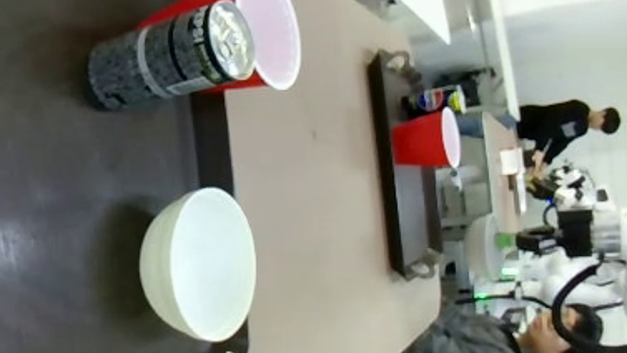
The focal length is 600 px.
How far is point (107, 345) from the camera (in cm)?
40.7
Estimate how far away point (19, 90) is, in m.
0.366
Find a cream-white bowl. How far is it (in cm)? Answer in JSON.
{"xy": [197, 252], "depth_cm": 42.0}
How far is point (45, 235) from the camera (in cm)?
37.2
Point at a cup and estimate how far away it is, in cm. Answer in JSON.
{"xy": [426, 140], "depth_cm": 99.5}
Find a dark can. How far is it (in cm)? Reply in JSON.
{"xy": [202, 49], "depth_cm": 35.3}
